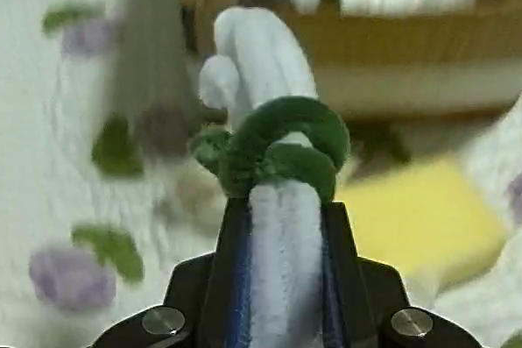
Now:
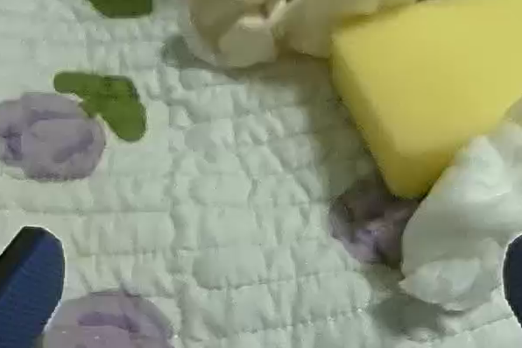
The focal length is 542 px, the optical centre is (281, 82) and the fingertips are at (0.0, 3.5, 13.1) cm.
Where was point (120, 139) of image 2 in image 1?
[126, 282]
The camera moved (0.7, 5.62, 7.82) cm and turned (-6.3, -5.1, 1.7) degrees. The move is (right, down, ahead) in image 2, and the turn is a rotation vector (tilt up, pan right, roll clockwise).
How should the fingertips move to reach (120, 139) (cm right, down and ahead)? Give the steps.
Same point in image 1: (126, 282)
Lens distortion: too large to triangulate
Depth by eye ≈ 20.4 cm
Right of the camera ≈ -6.3 cm
Down from the camera ≈ 2.2 cm
From the fingertips = (right, down, depth) - fingertips = (-6.3, 2.2, 20.4) - (0.0, 3.5, 13.1) = (-6.3, -1.3, 7.3) cm
Would closing now pinch that exact spot? no
